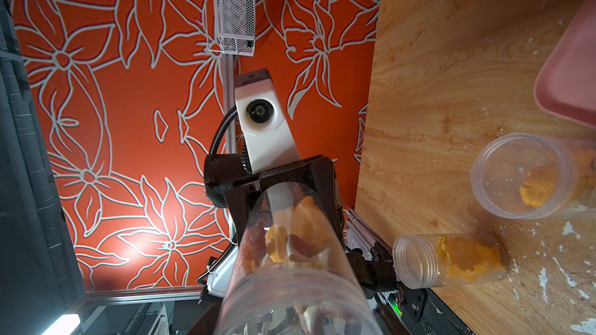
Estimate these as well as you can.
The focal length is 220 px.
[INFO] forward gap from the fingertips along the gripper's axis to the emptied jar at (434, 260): 14 centimeters
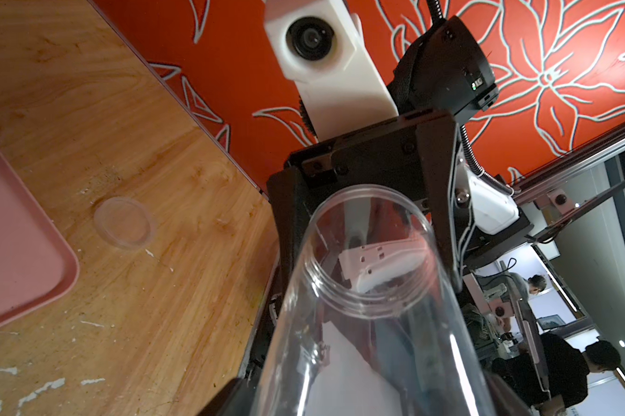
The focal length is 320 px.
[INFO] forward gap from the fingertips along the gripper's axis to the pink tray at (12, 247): 18 centimeters
